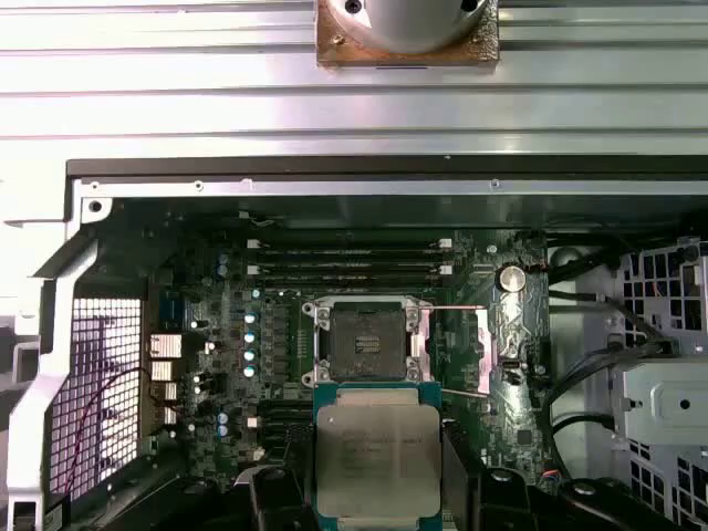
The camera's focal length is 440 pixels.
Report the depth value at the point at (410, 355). 33.8 centimetres from the camera.
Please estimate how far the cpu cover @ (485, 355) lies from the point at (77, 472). I'd say 28.0 centimetres.
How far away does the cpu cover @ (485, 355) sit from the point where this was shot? Approximately 34.2 centimetres.
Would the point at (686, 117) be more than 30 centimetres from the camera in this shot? yes
